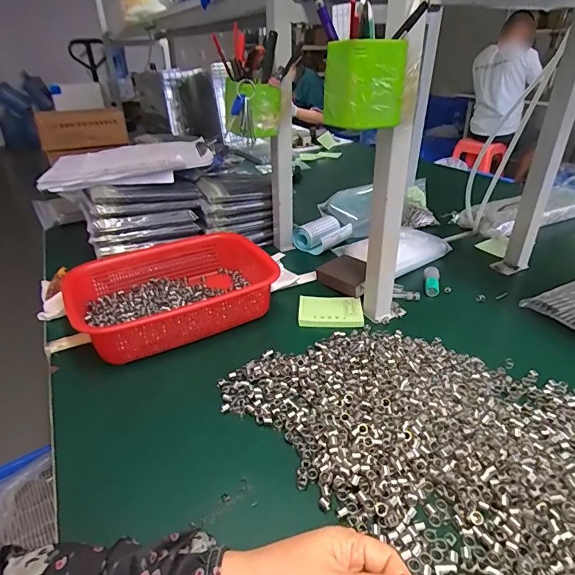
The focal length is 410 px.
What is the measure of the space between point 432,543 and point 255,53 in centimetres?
67.3

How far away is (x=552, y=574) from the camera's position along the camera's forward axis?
1.007 ft

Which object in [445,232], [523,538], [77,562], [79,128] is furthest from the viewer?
[79,128]

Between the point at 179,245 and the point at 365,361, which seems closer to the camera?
the point at 365,361

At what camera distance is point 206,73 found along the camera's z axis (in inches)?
74.33

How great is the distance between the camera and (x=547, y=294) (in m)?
0.66

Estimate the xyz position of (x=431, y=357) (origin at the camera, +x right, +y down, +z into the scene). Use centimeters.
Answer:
(18.2, 8.9, 51.8)

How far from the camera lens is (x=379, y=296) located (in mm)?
603

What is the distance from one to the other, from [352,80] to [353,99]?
0.058 ft

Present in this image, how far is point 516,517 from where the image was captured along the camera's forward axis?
0.34 m

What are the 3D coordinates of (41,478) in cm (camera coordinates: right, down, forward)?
(-61.4, 47.8, 102.4)

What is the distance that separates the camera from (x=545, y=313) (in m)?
0.62

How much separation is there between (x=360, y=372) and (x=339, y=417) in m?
0.08

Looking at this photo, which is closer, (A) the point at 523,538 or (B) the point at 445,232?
(A) the point at 523,538

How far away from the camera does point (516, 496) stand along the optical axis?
355mm

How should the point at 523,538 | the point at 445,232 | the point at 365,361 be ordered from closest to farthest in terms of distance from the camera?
the point at 523,538 < the point at 365,361 < the point at 445,232

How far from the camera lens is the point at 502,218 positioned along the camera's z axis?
90.2 centimetres

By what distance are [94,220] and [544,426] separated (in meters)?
0.71

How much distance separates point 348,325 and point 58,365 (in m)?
0.40

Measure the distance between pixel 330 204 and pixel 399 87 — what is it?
1.946 feet

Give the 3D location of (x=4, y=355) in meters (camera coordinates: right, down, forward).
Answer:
(-1.276, 0.309, 1.847)

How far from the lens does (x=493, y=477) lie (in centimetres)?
37.1
